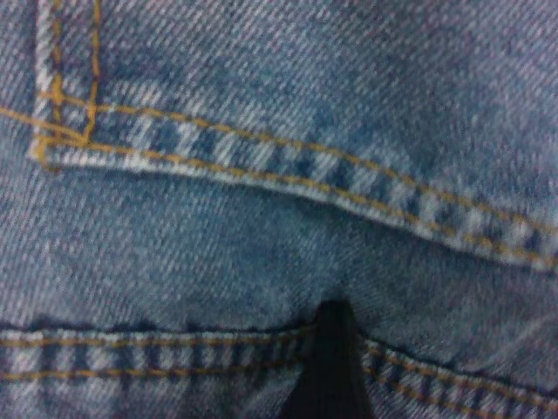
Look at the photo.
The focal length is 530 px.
The distance from the camera to point (206, 61) is 10.3 cm.
The distance from the camera to point (356, 357) is 10.0 cm.
The straight-line distance between point (213, 350) and point (187, 265) is 2.1 cm.
Point (271, 291) is at a depth of 11.7 cm.
The camera is separated from point (217, 347) by 11.8 cm.
The distance between the lens and point (213, 350) is 11.8 cm.
